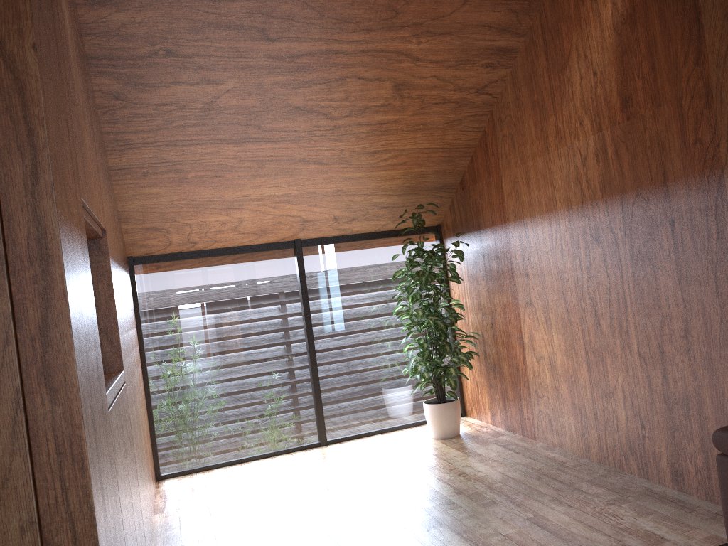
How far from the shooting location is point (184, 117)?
3485mm

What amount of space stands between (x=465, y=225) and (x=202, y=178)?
6.30 ft

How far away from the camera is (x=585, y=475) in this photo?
3337 mm

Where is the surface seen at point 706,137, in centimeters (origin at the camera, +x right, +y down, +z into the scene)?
(136, -57, 258)

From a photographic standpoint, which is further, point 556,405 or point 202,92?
point 556,405

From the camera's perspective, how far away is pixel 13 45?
1.49 meters

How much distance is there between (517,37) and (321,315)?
93.3 inches

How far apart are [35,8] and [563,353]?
311 cm

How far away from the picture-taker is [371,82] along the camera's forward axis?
144 inches

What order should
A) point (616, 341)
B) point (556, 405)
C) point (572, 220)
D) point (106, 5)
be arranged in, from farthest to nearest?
point (556, 405) → point (572, 220) → point (616, 341) → point (106, 5)

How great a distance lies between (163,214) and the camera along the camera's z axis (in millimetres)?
4093

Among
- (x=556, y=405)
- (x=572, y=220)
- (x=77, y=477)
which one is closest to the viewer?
(x=77, y=477)

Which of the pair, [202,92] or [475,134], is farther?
[475,134]

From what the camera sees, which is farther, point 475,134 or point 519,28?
point 475,134

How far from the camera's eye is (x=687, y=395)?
9.32 ft

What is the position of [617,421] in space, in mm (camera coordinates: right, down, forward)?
(1281, 762, 3322)

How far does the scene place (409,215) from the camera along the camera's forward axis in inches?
192

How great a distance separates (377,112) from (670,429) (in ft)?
7.80

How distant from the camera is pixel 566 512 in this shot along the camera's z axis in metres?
2.88

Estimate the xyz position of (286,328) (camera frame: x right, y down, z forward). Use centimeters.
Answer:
(-66, 38, 470)

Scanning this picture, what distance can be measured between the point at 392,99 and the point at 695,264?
1963 millimetres

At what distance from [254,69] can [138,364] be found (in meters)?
2.02

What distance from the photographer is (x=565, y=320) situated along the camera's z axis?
3.65 meters
